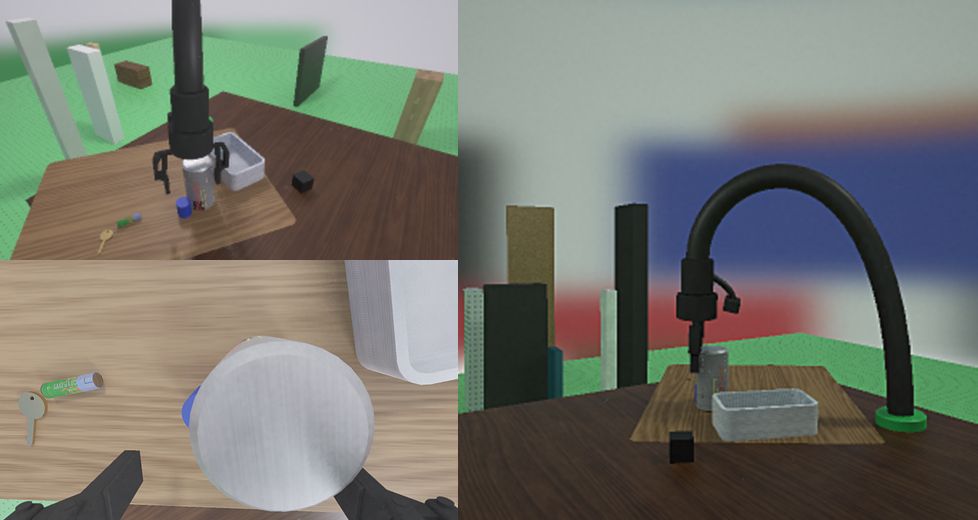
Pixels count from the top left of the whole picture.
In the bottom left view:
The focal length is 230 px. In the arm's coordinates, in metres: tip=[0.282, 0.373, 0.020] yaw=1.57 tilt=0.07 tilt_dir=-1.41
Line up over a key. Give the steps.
Key: pixel (32, 411)
Spot straight below the gripper: (237, 412)
Error right in the picture ≈ -0.193 m
Error up in the picture ≈ 0.000 m
Picture right, in the arm's axes = (cos(yaw), sin(yaw)) = (cos(1.57), sin(1.57)) = (0.001, 1.000)
Picture up, in the arm's axes = (-sin(yaw), cos(yaw)) = (-1.000, 0.001)
Move = error right · picture right + error up · picture up = -0.193 · (0.001, 1.000) + 0.000 · (-1.000, 0.001) = (0.000, -0.193) m
New position = tip + move = (0.282, 0.373) + (0.000, -0.193) = (0.282, 0.180) m
Distance to move = √(0.000² + (-0.193)²) = 0.193 m
Lined up before moving (within 0.02 m)? 0.193 ≥ 0.02, so no
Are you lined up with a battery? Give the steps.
Battery: pixel (71, 385)
Spot straight below the gripper: (237, 412)
Error right in the picture ≈ -0.140 m
Error up in the picture ≈ 0.028 m
Picture right, in the arm's axes = (cos(yaw), sin(yaw)) = (cos(1.57), sin(1.57)) = (0.001, 1.000)
Picture up, in the arm's axes = (-sin(yaw), cos(yaw)) = (-1.000, 0.001)
Move = error right · picture right + error up · picture up = -0.140 · (0.001, 1.000) + 0.028 · (-1.000, 0.001) = (-0.028, -0.140) m
New position = tip + move = (0.282, 0.373) + (-0.028, -0.140) = (0.254, 0.233) m
Distance to move = √((-0.028)² + (-0.140)²) = 0.143 m
Lined up (within 0.02 m)? 0.143 ≥ 0.02, so no
